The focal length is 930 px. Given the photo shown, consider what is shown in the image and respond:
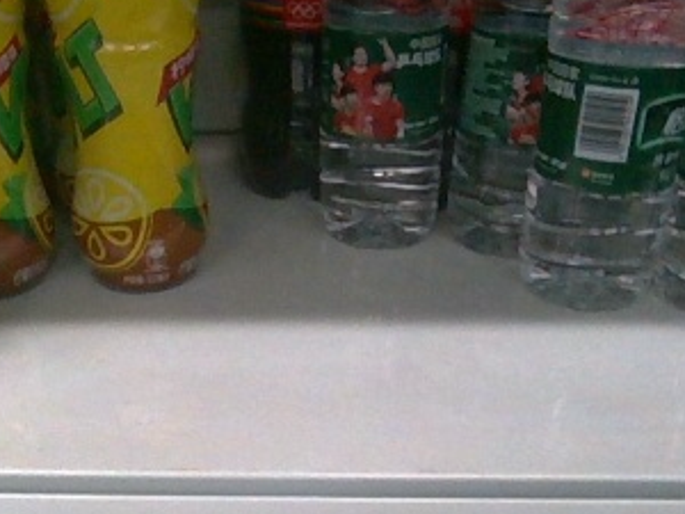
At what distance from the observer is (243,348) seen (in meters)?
0.407

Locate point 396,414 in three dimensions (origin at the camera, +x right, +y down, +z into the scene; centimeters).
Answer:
(2.1, 6.3, 36.6)

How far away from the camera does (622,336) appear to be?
0.427 metres

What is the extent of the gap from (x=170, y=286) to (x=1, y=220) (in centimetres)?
8.6

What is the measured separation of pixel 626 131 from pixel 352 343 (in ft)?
0.484

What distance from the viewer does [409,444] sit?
13.71 inches

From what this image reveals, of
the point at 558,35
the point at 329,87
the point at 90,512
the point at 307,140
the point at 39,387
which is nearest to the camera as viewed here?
the point at 90,512

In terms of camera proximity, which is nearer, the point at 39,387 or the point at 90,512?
the point at 90,512

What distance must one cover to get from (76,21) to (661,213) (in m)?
0.270

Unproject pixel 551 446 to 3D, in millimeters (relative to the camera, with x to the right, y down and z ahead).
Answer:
(79, 73, 350)

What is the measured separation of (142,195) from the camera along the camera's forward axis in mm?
424

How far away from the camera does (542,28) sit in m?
0.444

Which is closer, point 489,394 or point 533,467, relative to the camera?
point 533,467

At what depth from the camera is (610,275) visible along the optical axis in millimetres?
440

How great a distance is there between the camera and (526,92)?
0.459m

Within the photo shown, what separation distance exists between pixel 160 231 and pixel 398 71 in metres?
0.140

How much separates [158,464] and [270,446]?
4.3cm

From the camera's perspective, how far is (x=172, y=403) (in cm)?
36.5

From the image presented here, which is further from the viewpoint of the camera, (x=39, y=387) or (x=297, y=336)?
(x=297, y=336)

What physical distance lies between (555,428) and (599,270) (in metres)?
0.103

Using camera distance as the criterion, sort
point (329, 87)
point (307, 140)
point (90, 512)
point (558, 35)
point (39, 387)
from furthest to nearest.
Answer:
point (307, 140) → point (329, 87) → point (558, 35) → point (39, 387) → point (90, 512)

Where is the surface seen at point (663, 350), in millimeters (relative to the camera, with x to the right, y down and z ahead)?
(142, 43, 417)

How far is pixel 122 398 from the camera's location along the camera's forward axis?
1.204 ft
